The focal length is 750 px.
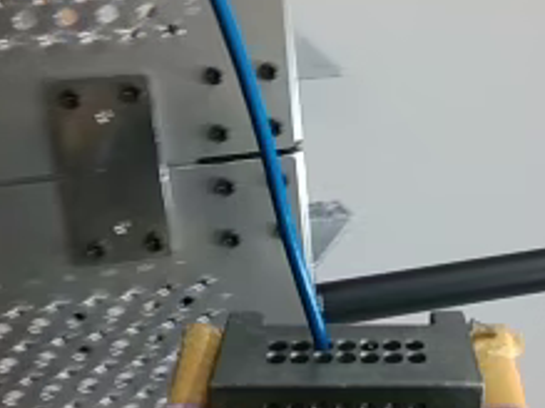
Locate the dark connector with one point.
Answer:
[344, 394]

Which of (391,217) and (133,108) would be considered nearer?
(133,108)

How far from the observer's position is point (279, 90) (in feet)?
1.365

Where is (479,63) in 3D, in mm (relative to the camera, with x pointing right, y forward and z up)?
(129, 464, 88)

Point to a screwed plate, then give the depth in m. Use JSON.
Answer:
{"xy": [108, 170], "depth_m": 0.409}

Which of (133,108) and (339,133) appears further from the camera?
(339,133)

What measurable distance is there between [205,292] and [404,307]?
0.134 meters

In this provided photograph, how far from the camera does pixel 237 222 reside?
427 mm

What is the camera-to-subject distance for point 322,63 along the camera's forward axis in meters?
0.428

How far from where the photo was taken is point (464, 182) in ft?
1.580

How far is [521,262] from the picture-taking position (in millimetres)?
494

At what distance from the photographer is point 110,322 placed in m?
0.430

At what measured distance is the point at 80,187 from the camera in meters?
0.410

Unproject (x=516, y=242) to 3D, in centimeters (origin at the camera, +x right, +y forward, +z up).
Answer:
(16.6, 49.7, -2.6)

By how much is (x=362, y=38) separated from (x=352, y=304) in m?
0.165

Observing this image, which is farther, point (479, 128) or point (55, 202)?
point (479, 128)

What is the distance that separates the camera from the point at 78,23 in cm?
39.8

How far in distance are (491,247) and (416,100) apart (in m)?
0.114

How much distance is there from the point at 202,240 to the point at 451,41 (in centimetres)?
19.4
